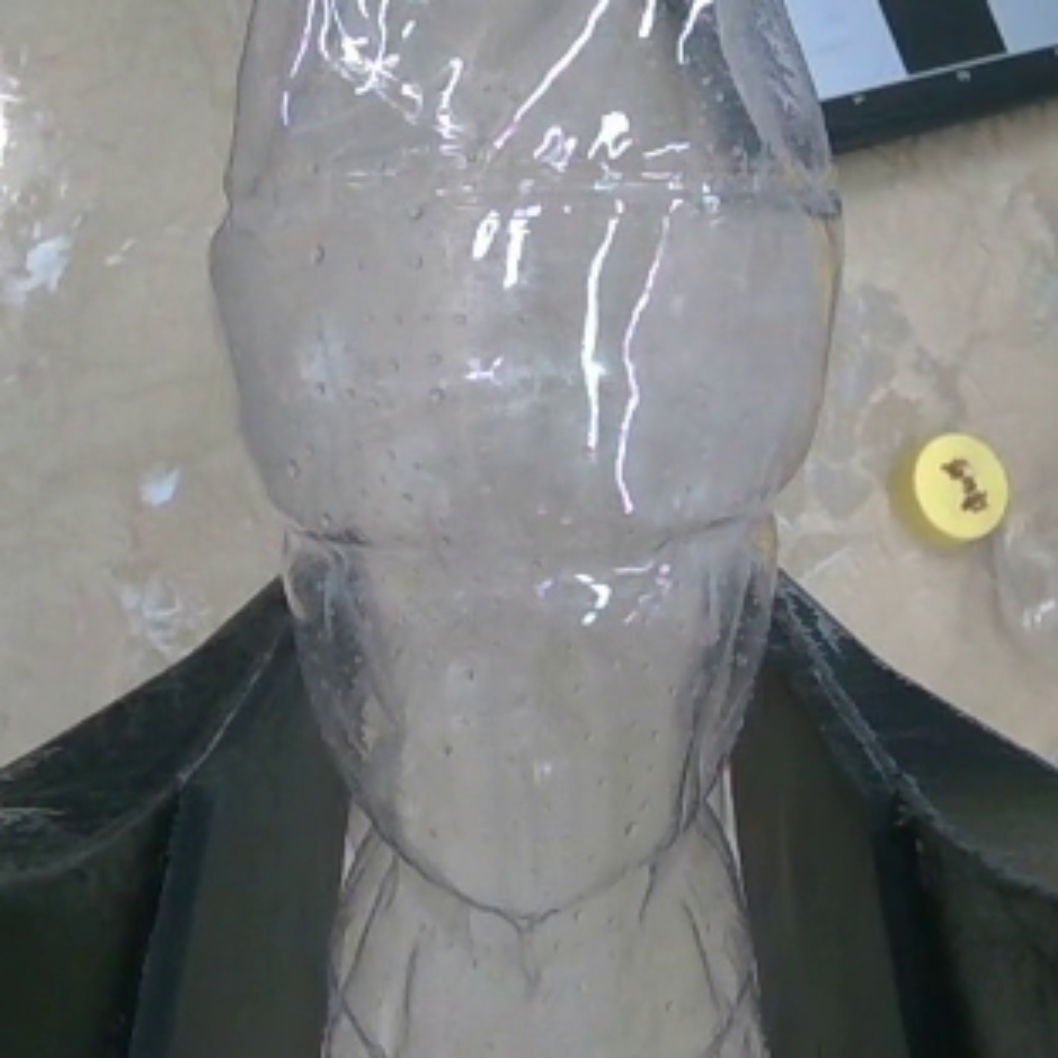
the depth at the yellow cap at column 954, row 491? 35.4 cm
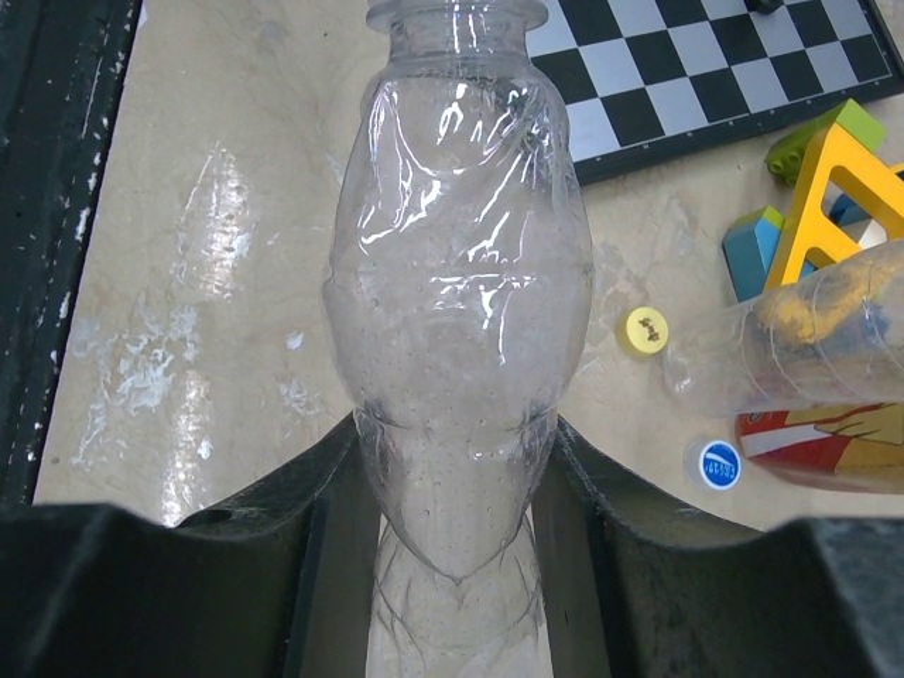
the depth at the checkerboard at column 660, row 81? 35.8 cm
